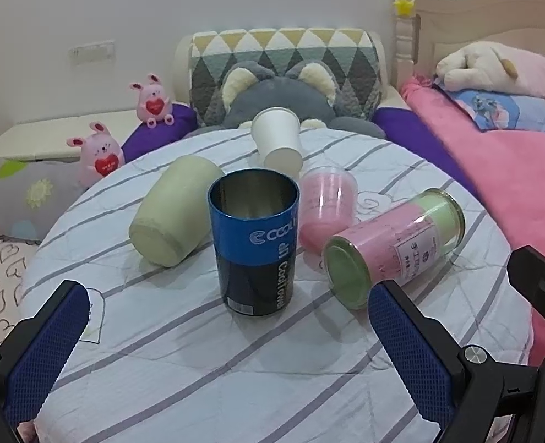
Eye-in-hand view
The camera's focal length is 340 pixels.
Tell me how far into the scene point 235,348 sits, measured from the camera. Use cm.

25 centimeters

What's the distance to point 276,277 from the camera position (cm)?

25 centimeters

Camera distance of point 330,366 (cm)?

24 centimeters

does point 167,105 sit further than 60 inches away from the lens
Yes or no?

no

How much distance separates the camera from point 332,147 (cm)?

50 centimeters

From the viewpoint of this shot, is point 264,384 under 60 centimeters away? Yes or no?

yes

